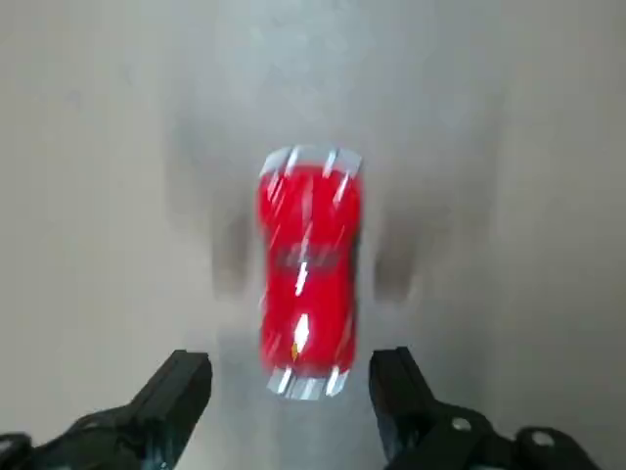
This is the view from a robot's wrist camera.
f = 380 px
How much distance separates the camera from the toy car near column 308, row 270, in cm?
Roughly 14.8 centimeters from the viewpoint.
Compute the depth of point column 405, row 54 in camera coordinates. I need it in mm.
The depth is 163 millimeters.
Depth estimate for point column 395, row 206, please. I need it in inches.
About 7.0 inches from the camera.
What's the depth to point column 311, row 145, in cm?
Looks like 17.3 centimeters.
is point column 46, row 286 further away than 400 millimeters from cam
no
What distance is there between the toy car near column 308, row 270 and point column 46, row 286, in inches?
~5.8 inches
